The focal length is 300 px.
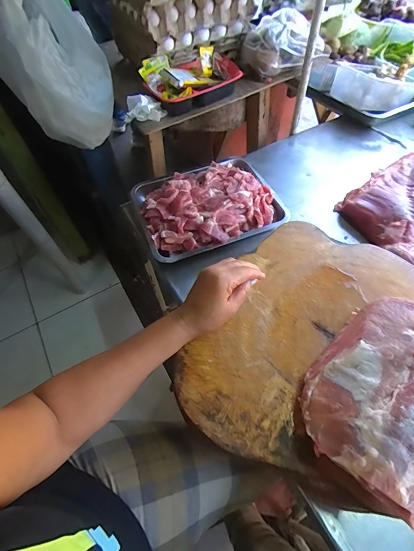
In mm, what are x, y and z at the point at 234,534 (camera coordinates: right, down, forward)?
(57, 538, 618)

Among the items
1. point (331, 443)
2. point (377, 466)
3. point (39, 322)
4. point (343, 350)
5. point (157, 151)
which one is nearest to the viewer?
point (377, 466)

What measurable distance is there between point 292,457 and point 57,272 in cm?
132.5

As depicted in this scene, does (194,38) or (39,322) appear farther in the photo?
(39,322)

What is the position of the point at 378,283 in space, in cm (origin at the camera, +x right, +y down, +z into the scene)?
(27.4, 1.2, 47.4)

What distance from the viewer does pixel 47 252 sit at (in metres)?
1.14

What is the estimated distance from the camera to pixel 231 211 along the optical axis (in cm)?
61.3

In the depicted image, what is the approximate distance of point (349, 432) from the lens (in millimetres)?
303

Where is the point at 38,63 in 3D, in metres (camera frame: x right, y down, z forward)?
(-0.344, -0.433, 0.606)

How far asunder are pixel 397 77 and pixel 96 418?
1121 mm

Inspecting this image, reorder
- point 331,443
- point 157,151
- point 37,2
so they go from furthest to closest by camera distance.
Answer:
point 157,151 → point 37,2 → point 331,443

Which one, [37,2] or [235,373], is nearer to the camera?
[235,373]

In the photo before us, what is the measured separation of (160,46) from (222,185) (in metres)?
0.36

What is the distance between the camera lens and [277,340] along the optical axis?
0.43 meters

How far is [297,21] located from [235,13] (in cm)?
15.1

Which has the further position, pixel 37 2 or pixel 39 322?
pixel 39 322

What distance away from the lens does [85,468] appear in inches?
16.40

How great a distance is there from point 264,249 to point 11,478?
1.451 ft

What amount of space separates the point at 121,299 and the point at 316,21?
1167mm

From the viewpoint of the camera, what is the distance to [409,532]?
1.233 feet

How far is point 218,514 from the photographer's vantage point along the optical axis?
452 millimetres

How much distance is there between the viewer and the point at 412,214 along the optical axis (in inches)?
23.56

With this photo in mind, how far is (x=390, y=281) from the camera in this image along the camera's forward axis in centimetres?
47.5
